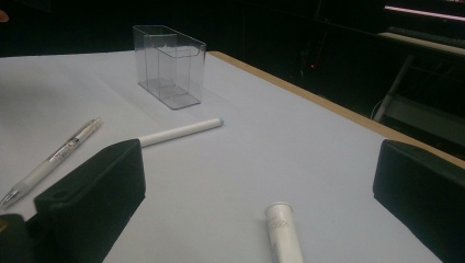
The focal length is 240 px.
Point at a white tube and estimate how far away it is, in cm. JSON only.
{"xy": [286, 252], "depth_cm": 18.2}
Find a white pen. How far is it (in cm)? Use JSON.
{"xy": [21, 189], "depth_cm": 21.2}
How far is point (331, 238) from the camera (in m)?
0.22
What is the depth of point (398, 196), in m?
0.08
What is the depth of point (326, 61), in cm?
208.6
